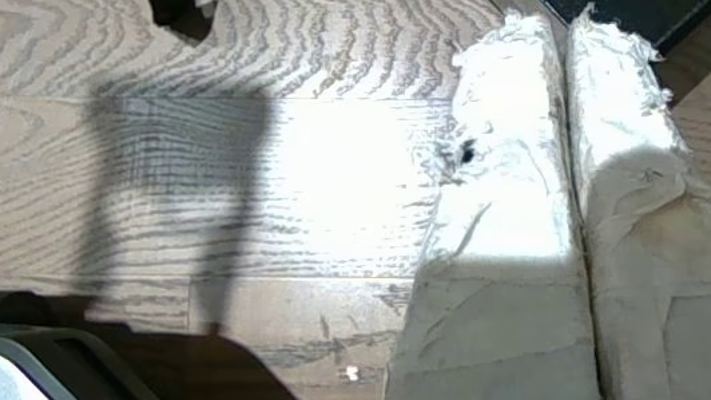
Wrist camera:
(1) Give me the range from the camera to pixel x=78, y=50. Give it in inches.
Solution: The depth is 27 inches.
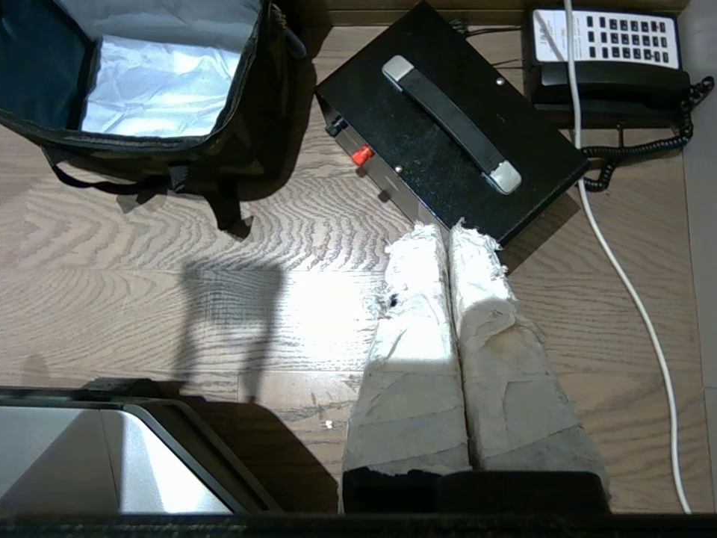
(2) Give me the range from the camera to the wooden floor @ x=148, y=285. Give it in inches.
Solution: The depth is 27 inches.
